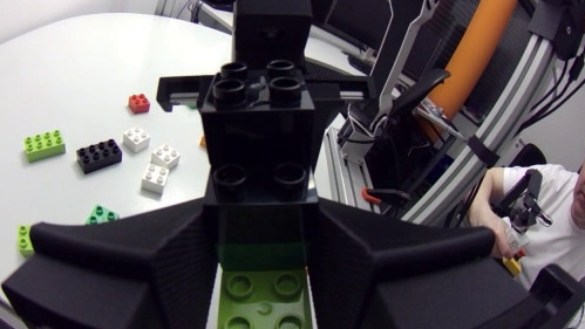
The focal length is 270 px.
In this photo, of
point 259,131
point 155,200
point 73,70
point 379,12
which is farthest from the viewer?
point 379,12

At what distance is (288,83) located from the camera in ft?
0.283

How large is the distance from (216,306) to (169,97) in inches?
8.86

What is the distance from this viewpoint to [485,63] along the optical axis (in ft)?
5.804

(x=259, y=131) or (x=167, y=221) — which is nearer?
(x=167, y=221)

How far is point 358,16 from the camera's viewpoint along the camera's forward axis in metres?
1.642

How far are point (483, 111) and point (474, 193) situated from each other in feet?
11.274

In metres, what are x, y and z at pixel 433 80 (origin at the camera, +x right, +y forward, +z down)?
(0.666, 1.071, -0.363)

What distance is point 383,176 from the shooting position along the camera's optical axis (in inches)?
78.55

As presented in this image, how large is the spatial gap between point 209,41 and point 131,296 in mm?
939

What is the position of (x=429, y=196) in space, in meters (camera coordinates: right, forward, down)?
(0.171, 0.300, 0.044)

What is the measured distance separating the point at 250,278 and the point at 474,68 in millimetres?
2478

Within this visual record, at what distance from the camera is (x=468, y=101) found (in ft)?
8.724

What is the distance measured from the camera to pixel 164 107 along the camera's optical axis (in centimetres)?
17.5

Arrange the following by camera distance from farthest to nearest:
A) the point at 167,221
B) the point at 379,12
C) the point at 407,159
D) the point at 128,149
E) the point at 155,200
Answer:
the point at 407,159
the point at 379,12
the point at 128,149
the point at 155,200
the point at 167,221

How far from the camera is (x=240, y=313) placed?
85 mm

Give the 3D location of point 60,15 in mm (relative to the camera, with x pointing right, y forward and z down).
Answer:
(-729, 497, -448)

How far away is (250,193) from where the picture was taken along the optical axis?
3.05 inches

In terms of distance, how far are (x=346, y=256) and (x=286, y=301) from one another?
47mm

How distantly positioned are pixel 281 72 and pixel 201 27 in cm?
101.7

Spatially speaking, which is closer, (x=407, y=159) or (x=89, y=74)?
(x=89, y=74)

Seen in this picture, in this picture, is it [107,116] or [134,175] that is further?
[107,116]

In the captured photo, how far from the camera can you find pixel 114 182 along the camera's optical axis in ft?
0.976
